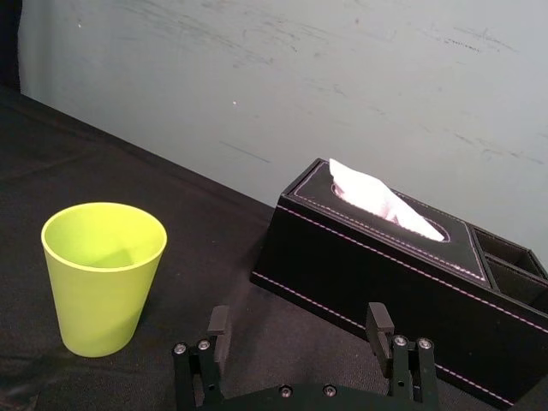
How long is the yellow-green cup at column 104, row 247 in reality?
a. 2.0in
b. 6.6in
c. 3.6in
c. 3.6in
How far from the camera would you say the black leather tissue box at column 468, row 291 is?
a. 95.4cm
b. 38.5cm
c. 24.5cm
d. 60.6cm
c. 24.5cm
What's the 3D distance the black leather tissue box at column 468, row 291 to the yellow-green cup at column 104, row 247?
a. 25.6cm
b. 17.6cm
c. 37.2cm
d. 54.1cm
a. 25.6cm
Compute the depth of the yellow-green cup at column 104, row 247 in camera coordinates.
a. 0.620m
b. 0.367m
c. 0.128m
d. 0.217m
d. 0.217m
